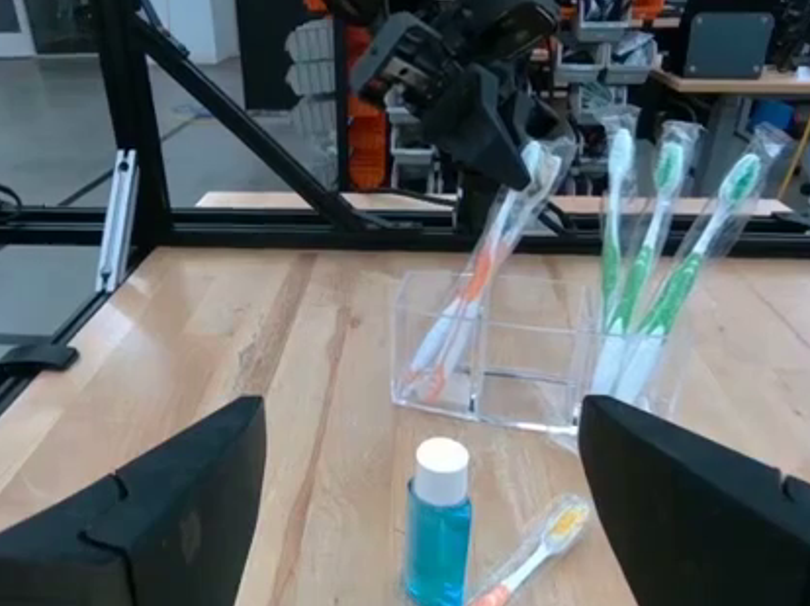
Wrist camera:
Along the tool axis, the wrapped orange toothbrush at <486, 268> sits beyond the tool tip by 297 mm.
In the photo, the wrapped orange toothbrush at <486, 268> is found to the right of the gripper.
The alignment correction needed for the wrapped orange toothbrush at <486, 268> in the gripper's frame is 69 mm to the right and 61 mm down.
